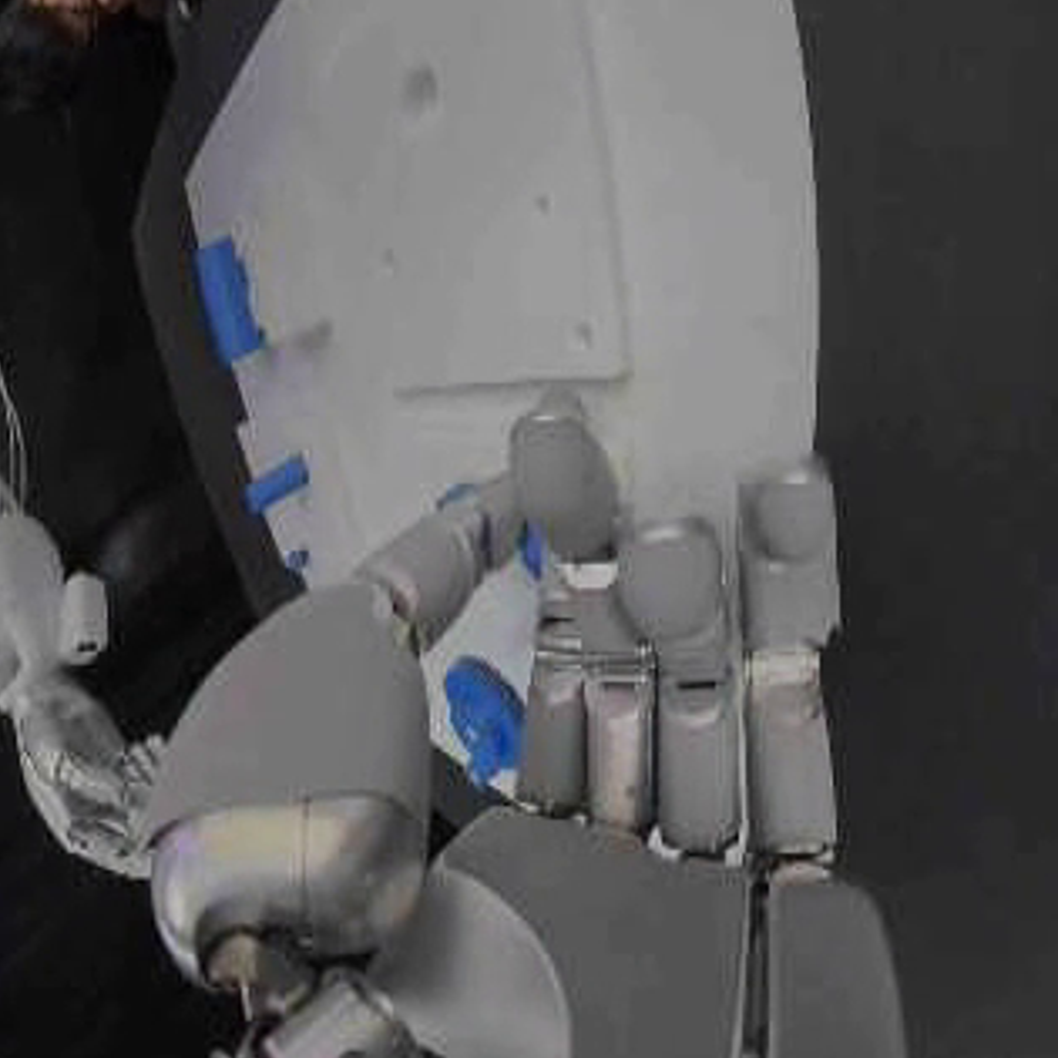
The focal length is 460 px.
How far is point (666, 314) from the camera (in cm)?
10.9
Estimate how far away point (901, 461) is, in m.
0.086
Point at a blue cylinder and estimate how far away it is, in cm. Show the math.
Pixel: (223, 303)
Edges: (212, 241), (244, 358)
Size in pixels = sqrt((244 - 212)^2 + (358 - 241)^2) = 121 px
True size ≈ 6.2 cm
Depth = focal length * true size / size in pixels = 460 * 6.2 / 121 = 23.6 cm
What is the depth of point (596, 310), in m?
0.113
